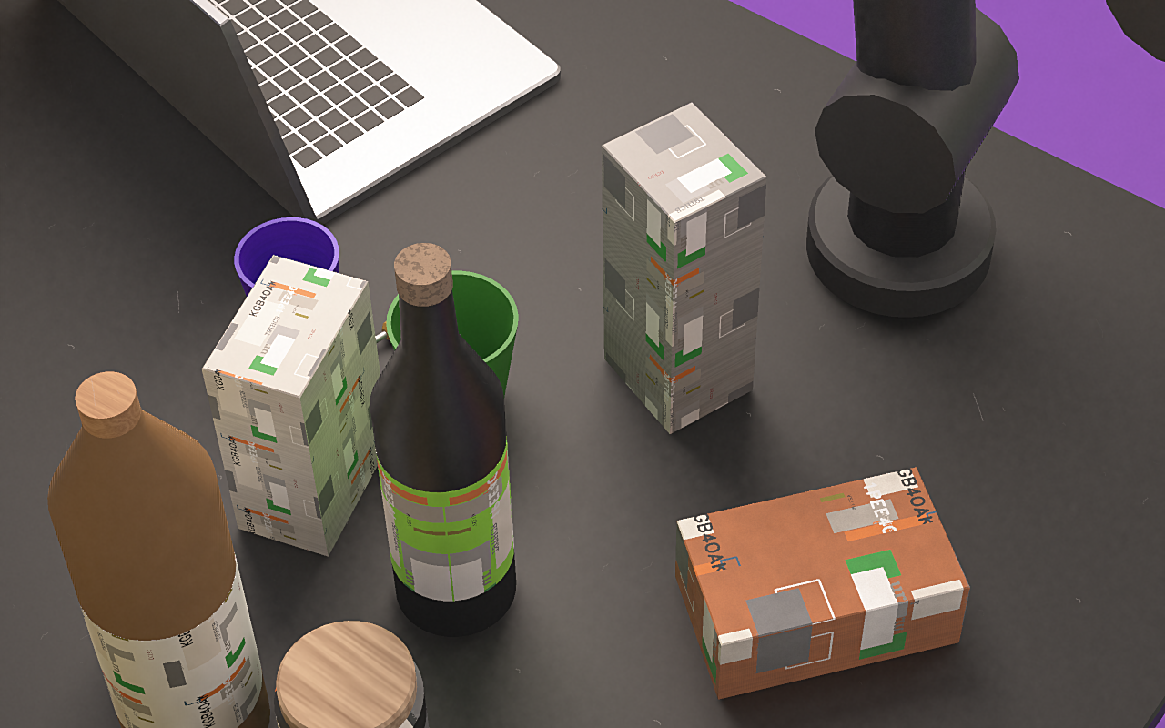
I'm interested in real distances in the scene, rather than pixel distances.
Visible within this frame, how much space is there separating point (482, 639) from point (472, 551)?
3.40 inches

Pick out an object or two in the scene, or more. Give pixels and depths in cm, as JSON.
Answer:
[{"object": "bottle", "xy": [442, 460], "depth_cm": 126.1}]

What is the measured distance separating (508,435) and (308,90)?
0.356 metres

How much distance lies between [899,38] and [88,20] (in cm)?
67.1

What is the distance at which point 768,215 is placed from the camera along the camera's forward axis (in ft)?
5.326

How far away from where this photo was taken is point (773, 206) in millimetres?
1629

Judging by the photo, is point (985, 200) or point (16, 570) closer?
point (16, 570)

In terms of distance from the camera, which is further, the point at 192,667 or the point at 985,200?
the point at 985,200

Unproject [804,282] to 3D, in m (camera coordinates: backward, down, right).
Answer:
(-1.582, -0.057, 0.155)

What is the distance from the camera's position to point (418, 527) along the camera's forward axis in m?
1.314

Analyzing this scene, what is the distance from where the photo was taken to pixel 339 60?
1717mm

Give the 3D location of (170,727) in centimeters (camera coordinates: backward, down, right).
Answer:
(-128.7, 20.7, -23.4)

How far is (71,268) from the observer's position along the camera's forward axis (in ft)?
5.252

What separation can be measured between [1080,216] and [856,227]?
0.180m

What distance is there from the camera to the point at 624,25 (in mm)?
1755

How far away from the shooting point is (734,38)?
174.3 cm

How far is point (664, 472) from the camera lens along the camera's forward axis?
1.477 meters

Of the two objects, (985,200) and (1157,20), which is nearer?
(1157,20)
